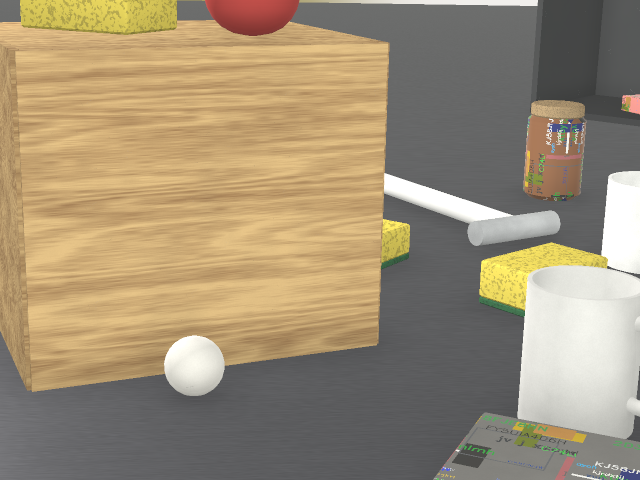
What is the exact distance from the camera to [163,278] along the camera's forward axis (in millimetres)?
821

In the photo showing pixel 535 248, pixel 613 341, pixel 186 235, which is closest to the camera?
pixel 613 341

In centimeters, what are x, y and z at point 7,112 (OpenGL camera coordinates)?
(-21.6, 8.8, -77.5)

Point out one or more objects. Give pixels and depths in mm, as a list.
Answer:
- ball [194,365]: 779 mm

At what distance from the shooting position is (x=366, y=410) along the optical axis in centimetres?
78.4

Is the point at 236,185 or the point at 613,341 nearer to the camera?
the point at 613,341

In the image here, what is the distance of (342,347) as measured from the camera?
89.7 centimetres

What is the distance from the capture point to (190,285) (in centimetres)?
83.1

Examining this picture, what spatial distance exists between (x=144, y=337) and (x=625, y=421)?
345 mm

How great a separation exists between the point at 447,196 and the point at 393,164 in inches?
12.32

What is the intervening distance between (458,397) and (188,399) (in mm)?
194

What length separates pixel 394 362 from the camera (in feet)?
2.86

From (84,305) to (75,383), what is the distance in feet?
0.19

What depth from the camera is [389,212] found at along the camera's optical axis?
4.414 feet

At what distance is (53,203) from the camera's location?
0.78 meters

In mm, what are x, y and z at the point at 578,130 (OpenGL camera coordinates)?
(322, 137, -1400)

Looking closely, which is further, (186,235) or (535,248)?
(535,248)

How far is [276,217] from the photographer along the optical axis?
2.771 ft
